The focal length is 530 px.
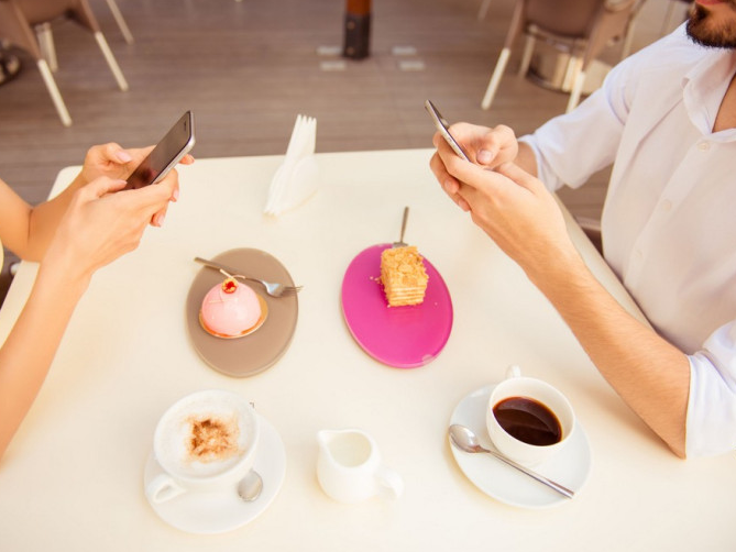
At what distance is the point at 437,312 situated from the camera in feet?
3.51

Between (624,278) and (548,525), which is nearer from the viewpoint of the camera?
(548,525)

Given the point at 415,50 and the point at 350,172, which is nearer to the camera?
the point at 350,172

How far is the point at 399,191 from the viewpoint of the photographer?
4.43 ft

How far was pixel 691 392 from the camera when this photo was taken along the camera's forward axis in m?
0.88

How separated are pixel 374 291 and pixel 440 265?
176 mm

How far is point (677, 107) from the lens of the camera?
1.15 m

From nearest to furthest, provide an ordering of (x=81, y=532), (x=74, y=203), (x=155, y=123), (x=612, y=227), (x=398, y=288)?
(x=81, y=532) → (x=74, y=203) → (x=398, y=288) → (x=612, y=227) → (x=155, y=123)

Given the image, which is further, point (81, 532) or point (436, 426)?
point (436, 426)

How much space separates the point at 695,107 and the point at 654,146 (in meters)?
0.12

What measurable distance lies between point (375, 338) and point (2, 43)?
4005 millimetres

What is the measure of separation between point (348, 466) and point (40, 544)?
1.47 feet

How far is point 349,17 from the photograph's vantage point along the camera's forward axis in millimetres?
3550

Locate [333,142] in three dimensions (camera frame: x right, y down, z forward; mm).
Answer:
(-197, -763, 3036)

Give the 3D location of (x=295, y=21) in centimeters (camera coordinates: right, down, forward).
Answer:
(-57, -198, 413)

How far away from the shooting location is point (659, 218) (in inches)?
44.4

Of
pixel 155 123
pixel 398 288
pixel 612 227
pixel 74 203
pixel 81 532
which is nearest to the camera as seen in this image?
pixel 81 532

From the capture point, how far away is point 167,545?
748mm

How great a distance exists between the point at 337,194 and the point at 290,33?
10.3ft

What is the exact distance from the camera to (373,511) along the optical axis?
80cm

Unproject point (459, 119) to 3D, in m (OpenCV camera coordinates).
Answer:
(0.55, -0.95, 3.25)

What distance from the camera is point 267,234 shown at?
3.98 ft

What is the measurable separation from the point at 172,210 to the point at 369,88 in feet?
8.24
